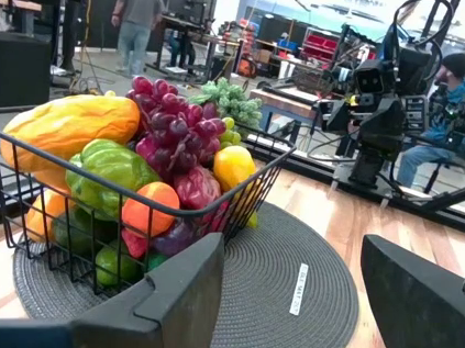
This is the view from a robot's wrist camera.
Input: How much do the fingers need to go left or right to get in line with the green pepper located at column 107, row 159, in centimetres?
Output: 13.4 cm to the left
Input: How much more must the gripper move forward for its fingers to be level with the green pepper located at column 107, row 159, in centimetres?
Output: 16.8 cm
